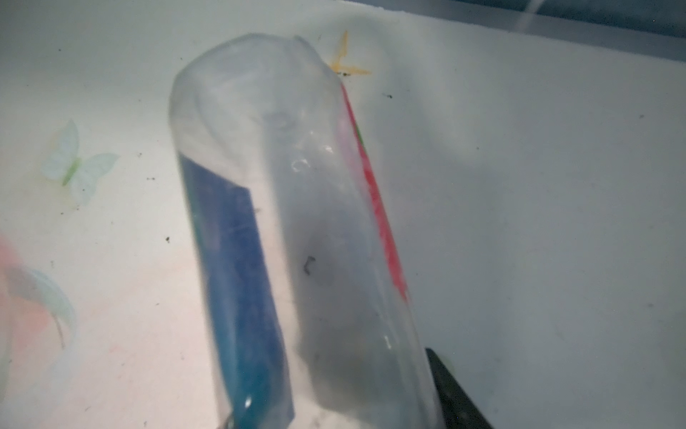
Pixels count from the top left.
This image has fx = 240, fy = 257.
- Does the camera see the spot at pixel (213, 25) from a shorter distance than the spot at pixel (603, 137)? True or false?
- False.
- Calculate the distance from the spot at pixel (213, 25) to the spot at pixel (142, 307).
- Close to 0.139 meters.
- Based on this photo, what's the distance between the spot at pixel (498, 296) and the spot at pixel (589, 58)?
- Looks like 0.106 meters.
